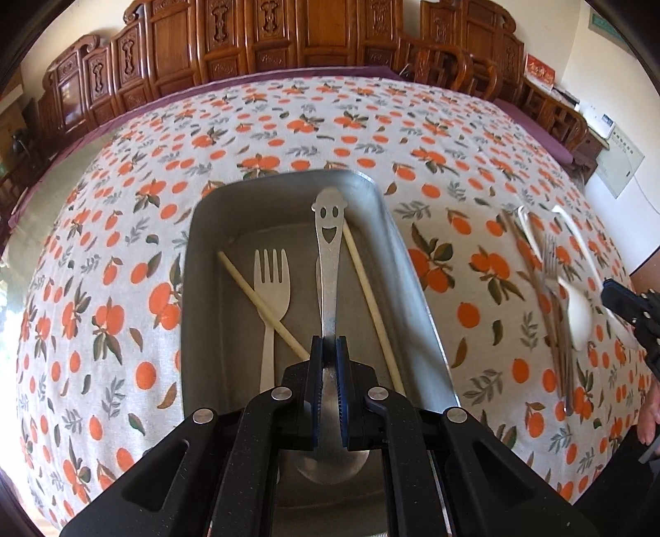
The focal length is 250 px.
Quick one: depth of the pale fork @ column 276, row 296? roughly 16.6 centimeters
Could you estimate how far the grey metal tray @ column 197, row 231 is from the camera? roughly 14.3 centimeters
What's the camera depth reading for point column 338, row 489? roughly 11.5 centimeters
For the log: distance between the pale fork @ column 276, row 296 and the grey metal tray @ column 197, row 231? roughly 6.8 centimeters
How far off is point column 237, row 198 from whoever took this picture? roughly 16.6 centimeters
How much distance separates the camera from point column 229, row 287? roughly 17.5 centimeters
Estimate the depth separation of point column 274, row 66 relative to point column 375, row 220. roughly 63.3 centimeters
